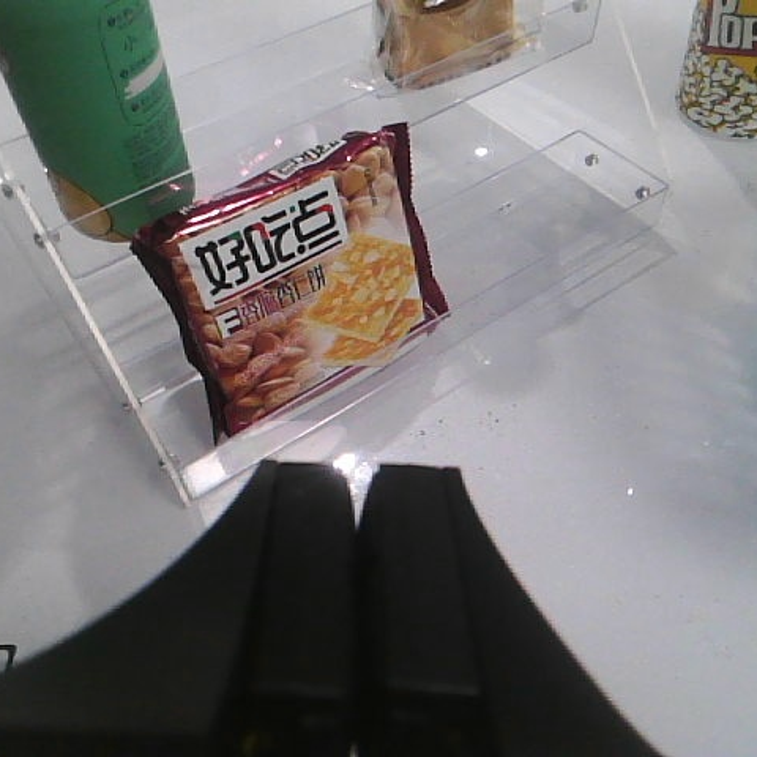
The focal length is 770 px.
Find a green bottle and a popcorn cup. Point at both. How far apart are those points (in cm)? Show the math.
Green bottle: at (81, 62), depth: about 30.3 cm
Popcorn cup: at (746, 79), depth: about 52.4 cm
Difference across the image: about 37.4 cm
Depth difference = 52.4 - 30.3 = 22.1 cm
Total distance = sqrt(difference across the image^2 + depth difference^2) = sqrt(37.4^2 + 22.1^2) = 43.4 cm
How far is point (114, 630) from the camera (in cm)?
7.3
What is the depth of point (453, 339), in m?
0.455
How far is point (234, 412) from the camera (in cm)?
39.1
